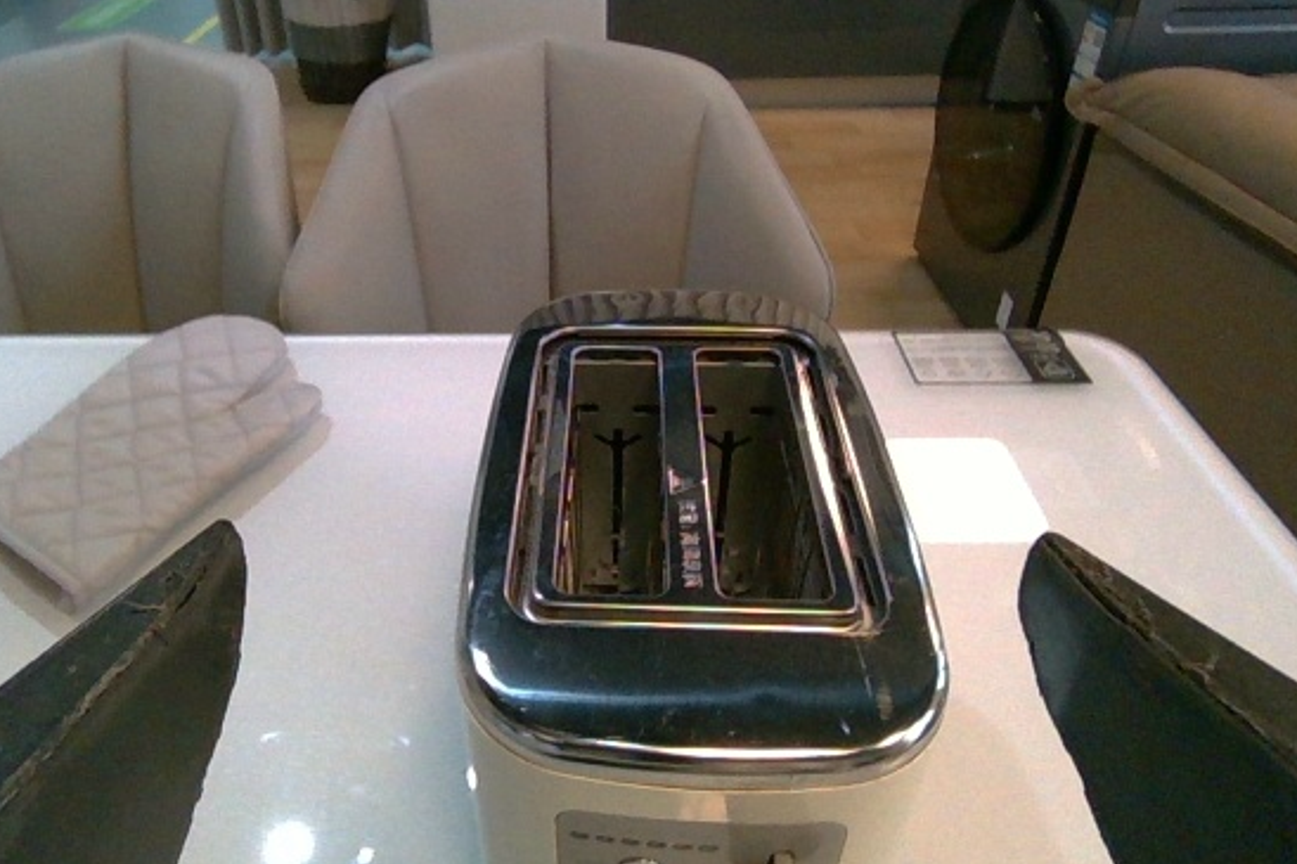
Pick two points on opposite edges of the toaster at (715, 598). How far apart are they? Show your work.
Actual span ~ 15.1 cm
Endpoints: (460, 598), (931, 598)
Span in pixels = 931 - 460 = 471 px
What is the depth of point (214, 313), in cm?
98.5
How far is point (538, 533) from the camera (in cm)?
32.7
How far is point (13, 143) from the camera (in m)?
0.965
